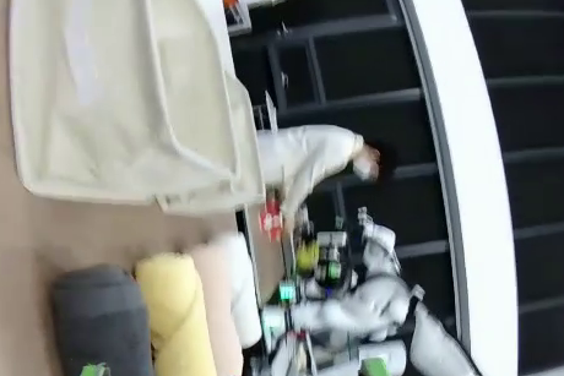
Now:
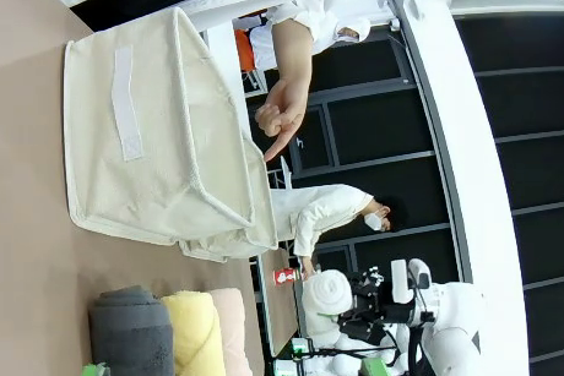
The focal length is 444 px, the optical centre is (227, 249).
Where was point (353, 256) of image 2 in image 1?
[341, 199]
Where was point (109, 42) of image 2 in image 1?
out of view
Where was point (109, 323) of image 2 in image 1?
[75, 309]
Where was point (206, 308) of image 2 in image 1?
[187, 274]
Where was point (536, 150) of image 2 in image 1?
[528, 93]
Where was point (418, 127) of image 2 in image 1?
[406, 65]
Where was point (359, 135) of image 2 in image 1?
[346, 72]
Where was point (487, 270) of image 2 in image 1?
[476, 211]
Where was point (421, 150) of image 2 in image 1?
[409, 87]
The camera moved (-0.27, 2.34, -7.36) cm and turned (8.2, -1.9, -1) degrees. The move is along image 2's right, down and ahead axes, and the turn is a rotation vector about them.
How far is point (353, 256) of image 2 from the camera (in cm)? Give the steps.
In image 1: (341, 199)
Lens distortion: small
Without the rotation = (341, 199) rotated by (-8.2, 1.9, 1) degrees = (356, 265)
Shift in y = 265 − 256 = 9 px, too small to triangulate
Depth by eye ≈ 452.2 cm
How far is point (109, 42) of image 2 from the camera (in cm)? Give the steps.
In image 1: out of view, so can't triangulate
Depth by eye ≈ 43.8 cm
